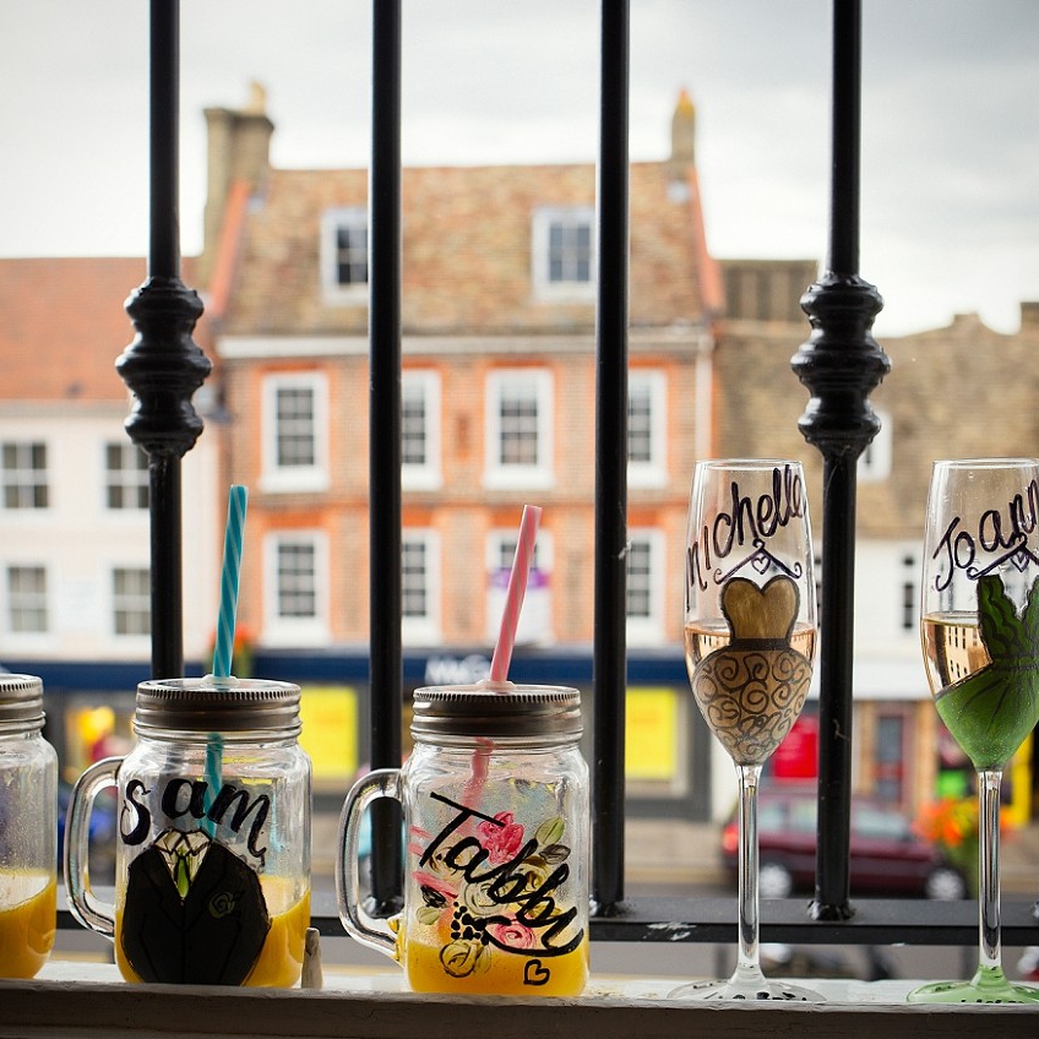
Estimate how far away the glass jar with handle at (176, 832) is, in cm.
56.2
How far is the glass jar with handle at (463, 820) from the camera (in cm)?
54.8
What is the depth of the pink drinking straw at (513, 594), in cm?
56.1
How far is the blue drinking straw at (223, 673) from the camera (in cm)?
57.3
